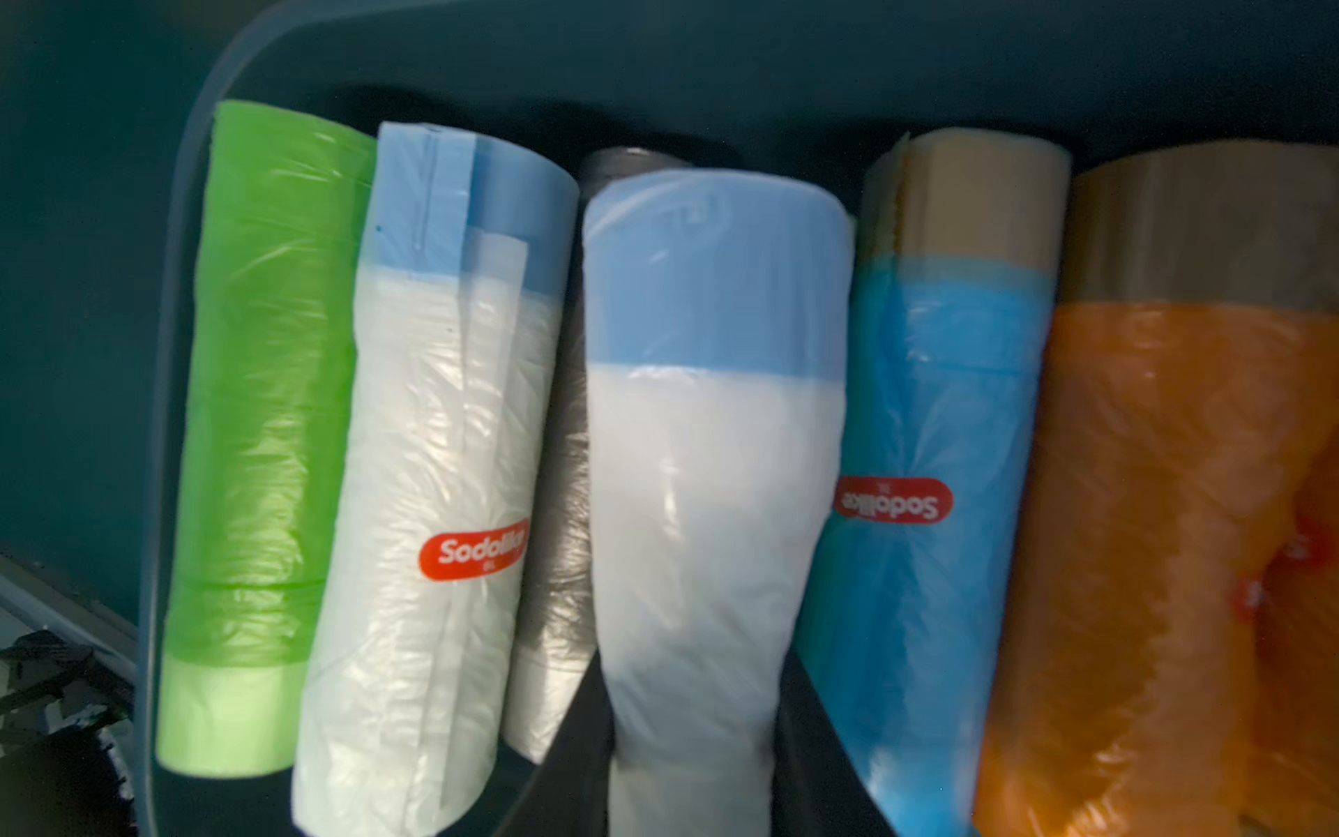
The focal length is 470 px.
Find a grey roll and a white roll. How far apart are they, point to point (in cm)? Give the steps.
Grey roll: pixel (564, 406), depth ≈ 12.4 cm
White roll: pixel (710, 449), depth ≈ 6.8 cm
Offset across the image ≈ 3.4 cm
Depth offset = 12.4 - 6.8 = 5.6 cm
Straight-line distance = √(offset across the image² + depth offset²) = √(3.4² + 5.6²) = 6.6 cm
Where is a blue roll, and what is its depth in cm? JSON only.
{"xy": [941, 406], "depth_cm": 10.1}
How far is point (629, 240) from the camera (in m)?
0.07
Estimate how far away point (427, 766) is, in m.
0.10
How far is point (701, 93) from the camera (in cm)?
12.1
